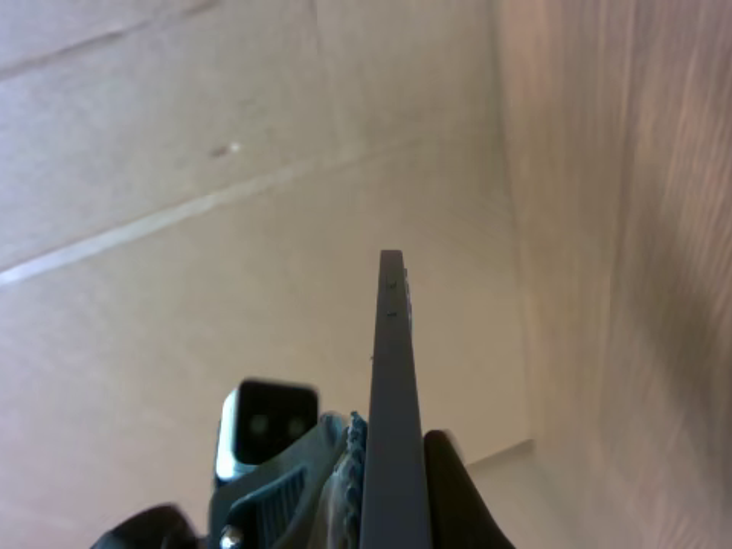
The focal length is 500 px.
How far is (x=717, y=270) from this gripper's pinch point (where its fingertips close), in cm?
22.1

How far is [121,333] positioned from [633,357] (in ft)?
1.48

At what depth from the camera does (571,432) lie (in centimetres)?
61.6

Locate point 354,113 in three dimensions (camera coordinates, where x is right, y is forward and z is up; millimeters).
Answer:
(-8, 396, 128)

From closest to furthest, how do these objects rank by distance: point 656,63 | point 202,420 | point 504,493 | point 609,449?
1. point 656,63
2. point 609,449
3. point 202,420
4. point 504,493

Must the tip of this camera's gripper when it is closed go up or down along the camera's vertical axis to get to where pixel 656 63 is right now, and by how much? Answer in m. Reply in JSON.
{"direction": "up", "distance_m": 0.133}

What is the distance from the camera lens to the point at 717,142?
201 mm

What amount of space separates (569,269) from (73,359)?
0.46m

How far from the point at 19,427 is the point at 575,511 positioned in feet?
2.56

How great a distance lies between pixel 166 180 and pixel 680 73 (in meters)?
0.35

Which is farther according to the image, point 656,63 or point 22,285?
point 22,285

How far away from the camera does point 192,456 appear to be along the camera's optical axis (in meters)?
0.64

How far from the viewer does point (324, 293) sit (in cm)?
51.2

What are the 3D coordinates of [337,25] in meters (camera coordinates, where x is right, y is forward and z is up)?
(-0.019, 0.351, 0.177)

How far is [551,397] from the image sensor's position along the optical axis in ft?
2.08

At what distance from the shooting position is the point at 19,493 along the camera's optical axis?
601mm

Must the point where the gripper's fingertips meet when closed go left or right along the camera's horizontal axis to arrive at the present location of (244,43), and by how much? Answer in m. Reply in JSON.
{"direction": "left", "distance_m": 0.091}

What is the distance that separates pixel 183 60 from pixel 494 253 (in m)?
0.34

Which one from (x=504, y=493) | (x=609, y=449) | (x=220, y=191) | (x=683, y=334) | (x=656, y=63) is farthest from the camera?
(x=504, y=493)

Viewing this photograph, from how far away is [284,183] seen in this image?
422 millimetres

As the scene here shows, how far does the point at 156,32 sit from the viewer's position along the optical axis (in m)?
0.33

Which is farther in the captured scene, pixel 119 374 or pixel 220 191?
pixel 119 374

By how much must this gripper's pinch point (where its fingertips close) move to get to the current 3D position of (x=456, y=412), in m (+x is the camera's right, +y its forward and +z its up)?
(0.126, 0.626, -0.169)

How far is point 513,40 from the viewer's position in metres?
0.34

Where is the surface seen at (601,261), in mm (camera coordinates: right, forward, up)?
(174, 350, 10)

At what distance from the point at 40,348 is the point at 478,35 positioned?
468 millimetres

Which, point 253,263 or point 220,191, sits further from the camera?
point 253,263
